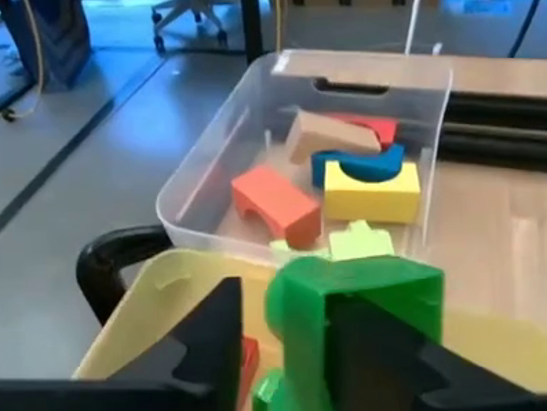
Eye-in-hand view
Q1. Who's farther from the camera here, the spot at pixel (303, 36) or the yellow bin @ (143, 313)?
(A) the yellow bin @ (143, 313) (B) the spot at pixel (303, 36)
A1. B

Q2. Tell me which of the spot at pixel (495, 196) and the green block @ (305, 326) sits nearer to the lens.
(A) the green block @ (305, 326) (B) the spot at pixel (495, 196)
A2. A

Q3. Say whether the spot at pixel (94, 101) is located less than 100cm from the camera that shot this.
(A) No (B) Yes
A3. A

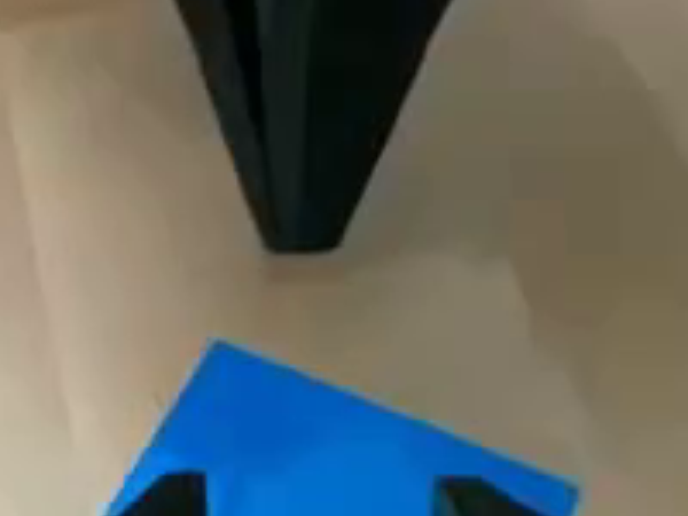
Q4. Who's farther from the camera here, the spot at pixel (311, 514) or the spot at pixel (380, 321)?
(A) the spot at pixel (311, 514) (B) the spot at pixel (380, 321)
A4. B

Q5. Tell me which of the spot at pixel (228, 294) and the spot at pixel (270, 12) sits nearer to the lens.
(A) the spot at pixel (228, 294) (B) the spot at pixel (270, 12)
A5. B

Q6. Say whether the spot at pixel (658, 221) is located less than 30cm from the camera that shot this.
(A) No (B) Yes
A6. B

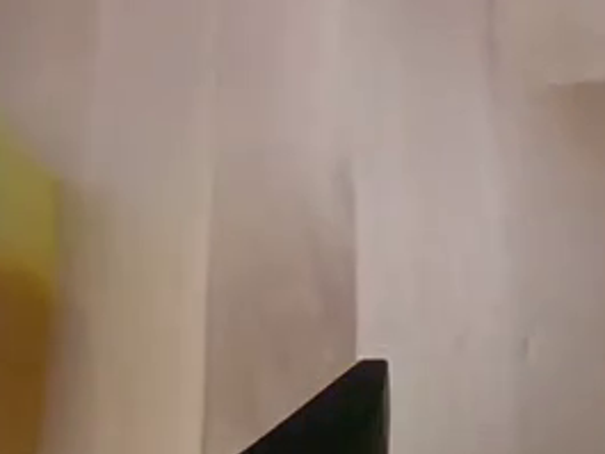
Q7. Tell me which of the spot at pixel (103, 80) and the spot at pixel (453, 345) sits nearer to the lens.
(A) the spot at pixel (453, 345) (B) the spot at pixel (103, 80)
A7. A

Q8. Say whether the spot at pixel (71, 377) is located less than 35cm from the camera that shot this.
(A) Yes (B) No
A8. A

